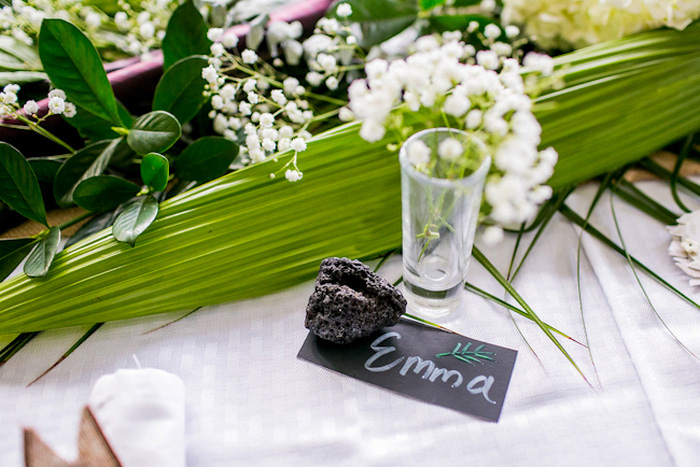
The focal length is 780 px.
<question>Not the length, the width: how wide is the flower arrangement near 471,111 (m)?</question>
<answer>I'd say 0.080 meters.</answer>
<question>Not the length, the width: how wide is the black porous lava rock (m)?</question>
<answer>I'd say 0.043 meters.</answer>
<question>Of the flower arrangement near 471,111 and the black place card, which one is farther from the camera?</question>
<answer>The black place card sits farther back.</answer>
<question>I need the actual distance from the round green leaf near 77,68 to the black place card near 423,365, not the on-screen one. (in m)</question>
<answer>The distance is about 0.210 meters.</answer>
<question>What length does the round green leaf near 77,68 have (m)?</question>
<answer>around 0.059 meters</answer>
